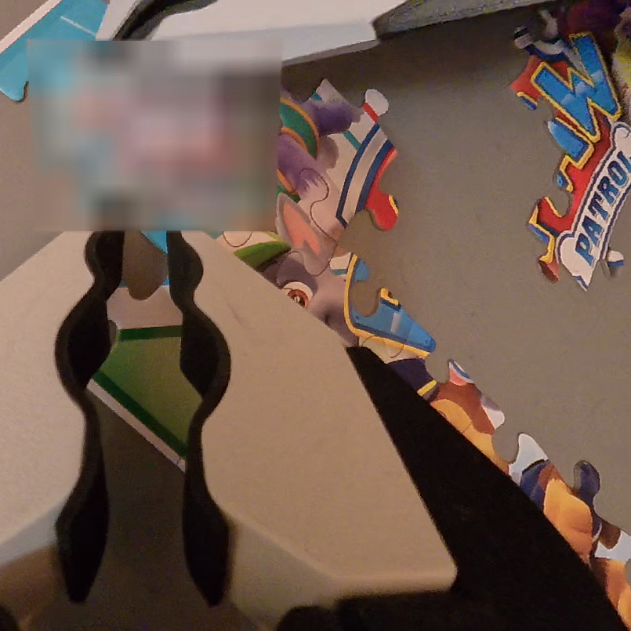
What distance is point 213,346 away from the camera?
99 millimetres

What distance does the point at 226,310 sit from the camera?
0.10 m

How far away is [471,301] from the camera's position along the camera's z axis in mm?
214

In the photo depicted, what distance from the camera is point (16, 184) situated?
131 mm

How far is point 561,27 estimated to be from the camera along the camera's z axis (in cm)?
26.3

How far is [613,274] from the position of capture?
25.8 cm

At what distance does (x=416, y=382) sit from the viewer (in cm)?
19.5

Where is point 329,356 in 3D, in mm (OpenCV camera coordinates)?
(1, 6, 98)

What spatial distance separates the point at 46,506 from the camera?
6.6 cm

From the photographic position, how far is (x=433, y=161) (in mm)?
213
